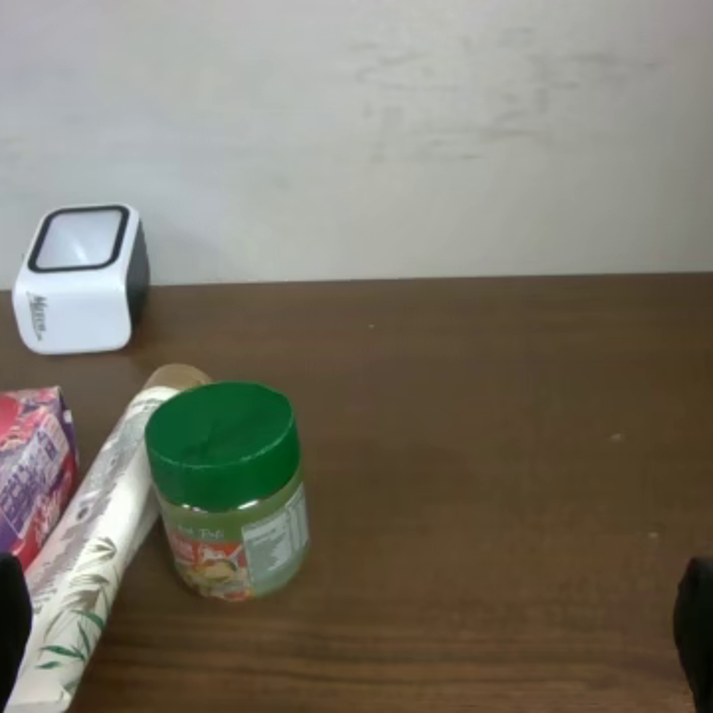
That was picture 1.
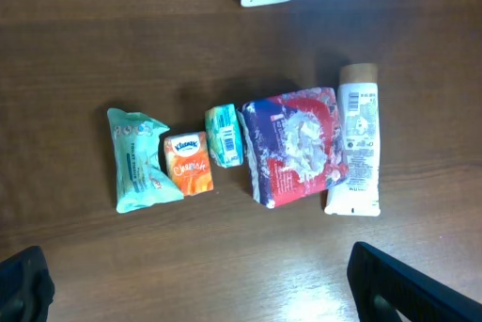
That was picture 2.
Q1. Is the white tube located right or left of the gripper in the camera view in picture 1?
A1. left

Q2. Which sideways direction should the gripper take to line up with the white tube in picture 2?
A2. right

